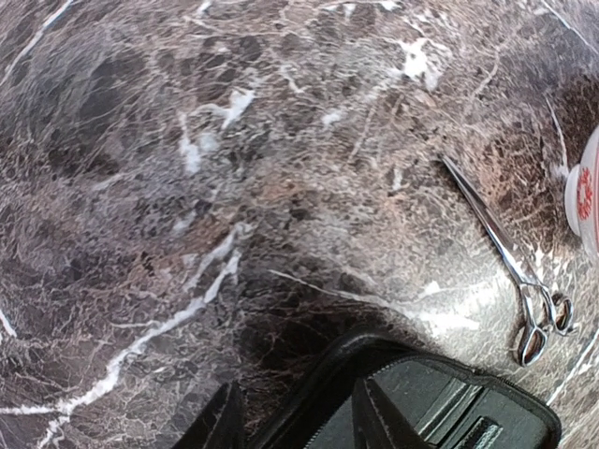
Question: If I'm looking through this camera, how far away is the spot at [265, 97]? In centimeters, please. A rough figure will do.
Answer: 13cm.

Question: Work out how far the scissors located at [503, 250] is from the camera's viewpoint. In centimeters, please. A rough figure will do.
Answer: Its depth is about 15cm.

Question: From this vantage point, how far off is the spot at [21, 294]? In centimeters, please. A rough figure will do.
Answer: Looks like 13cm.

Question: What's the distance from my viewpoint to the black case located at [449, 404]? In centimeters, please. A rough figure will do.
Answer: Roughly 14cm from the viewpoint.

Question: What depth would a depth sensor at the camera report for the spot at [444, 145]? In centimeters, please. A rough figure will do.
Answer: About 14cm.

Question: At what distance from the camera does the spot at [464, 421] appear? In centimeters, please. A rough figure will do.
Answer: It's about 15cm away.

